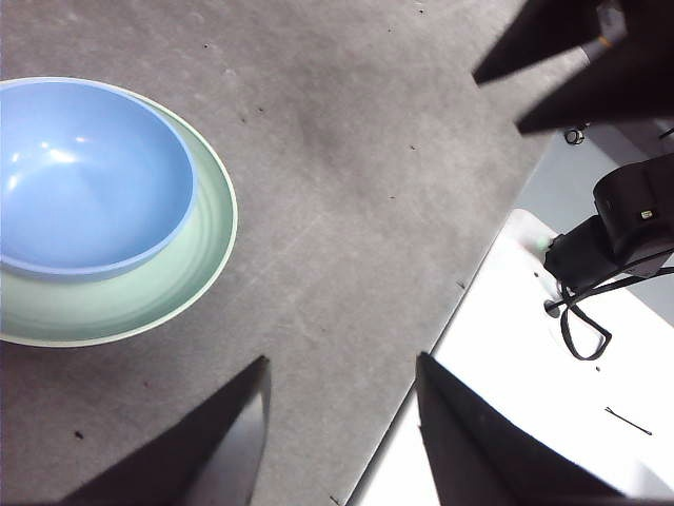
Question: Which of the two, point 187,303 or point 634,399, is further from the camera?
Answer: point 634,399

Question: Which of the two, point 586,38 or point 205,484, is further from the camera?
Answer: point 586,38

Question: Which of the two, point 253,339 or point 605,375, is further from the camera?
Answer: point 605,375

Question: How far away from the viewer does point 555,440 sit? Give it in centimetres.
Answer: roughly 40.4cm

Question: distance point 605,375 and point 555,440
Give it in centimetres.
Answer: roughly 10.4cm

